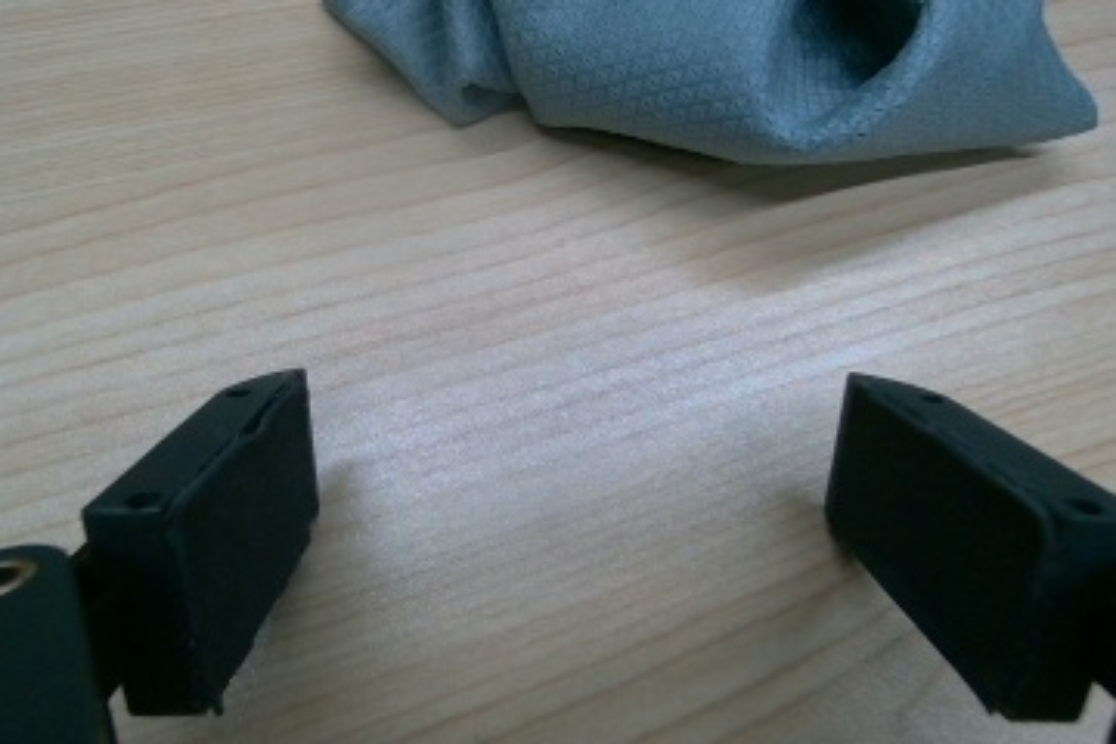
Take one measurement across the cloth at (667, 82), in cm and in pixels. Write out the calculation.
True size ≈ 12.5 cm
Opposite edges: (410, 82), (1077, 82)
Size in pixels = 1077 - 410 = 667 px
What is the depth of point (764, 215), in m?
0.13
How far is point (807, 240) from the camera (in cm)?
12.7
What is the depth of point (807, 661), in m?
0.09
